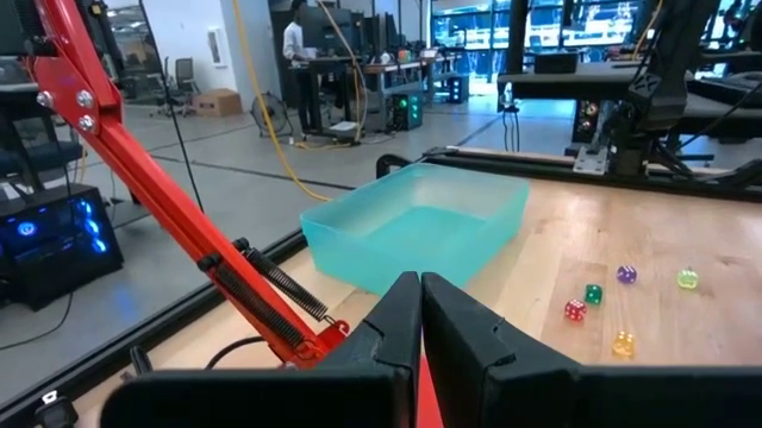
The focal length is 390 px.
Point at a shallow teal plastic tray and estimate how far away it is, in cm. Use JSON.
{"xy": [426, 220], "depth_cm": 56.5}
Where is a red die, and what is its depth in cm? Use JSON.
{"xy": [575, 309], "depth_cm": 35.1}
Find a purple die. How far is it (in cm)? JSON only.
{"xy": [625, 272], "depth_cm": 40.0}
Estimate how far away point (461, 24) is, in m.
4.53
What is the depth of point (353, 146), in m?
4.27
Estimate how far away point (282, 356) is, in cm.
20.6
